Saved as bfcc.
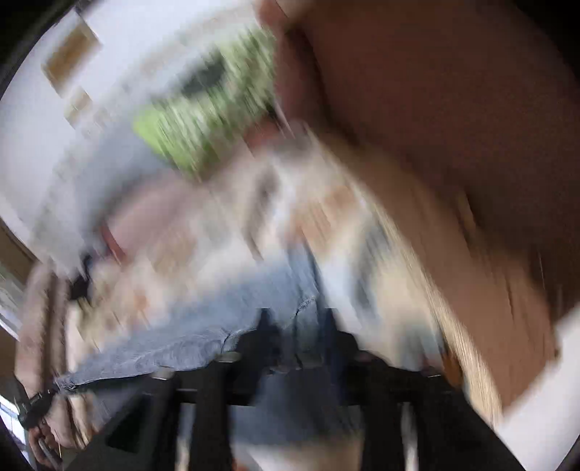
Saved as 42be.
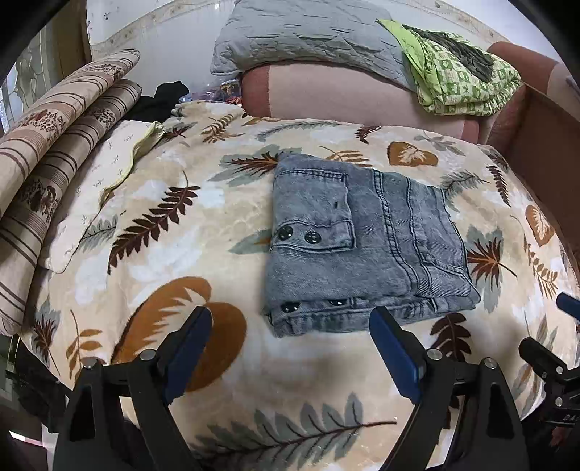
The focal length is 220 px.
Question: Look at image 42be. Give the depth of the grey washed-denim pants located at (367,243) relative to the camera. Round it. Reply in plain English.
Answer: The grey washed-denim pants located at (367,243) sits about 19 centimeters away.

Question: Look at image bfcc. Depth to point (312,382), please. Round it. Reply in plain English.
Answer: 19 centimeters from the camera.

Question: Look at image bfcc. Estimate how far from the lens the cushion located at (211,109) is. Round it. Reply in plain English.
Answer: Approximately 44 centimeters.

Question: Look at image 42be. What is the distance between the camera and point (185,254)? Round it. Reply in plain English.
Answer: Estimated at 24 centimeters.

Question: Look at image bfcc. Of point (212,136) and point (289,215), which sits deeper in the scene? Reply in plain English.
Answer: My answer is point (212,136).

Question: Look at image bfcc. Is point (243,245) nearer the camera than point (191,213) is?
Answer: Yes

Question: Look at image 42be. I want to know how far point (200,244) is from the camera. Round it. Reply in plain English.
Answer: 25 centimeters, roughly.

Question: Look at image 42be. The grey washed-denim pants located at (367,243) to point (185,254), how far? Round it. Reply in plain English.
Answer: roughly 20 centimeters

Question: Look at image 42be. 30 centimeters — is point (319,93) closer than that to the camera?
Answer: No

